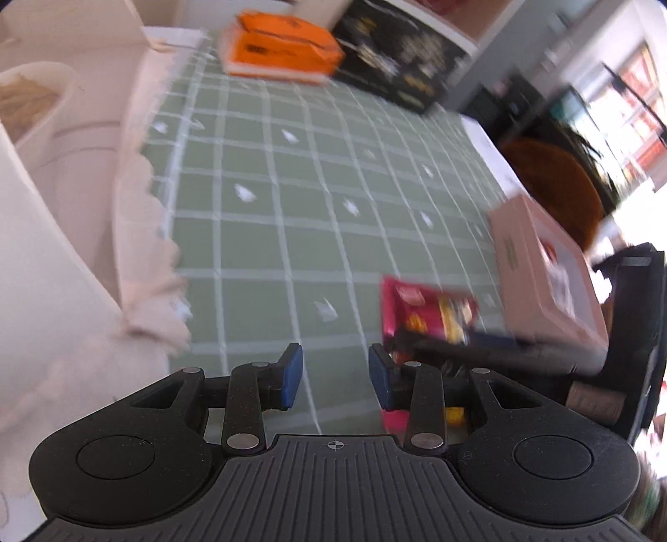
Find the distance between the brown chair near column 550, row 183 and the camera. Measure in cm. Number only.
Answer:
90.4
Depth reading at the spot at column 296, row 145 in cm? Number only.
Answer:
30.1
Out of the spot at column 293, row 23 and the spot at column 583, row 235, which one is the farther away?
Answer:
spot at column 583, row 235
Judging from the image, how far is the brown chair near column 550, row 183 from the spot at column 583, row 235 in cm? Number only.
Answer:
23.1
camera distance: the spot at column 450, row 195 less than the spot at column 134, row 209? Yes or no?
Answer:
no
distance camera the spot at column 362, row 287
Measure in cm. Number only.
Answer:
24.7
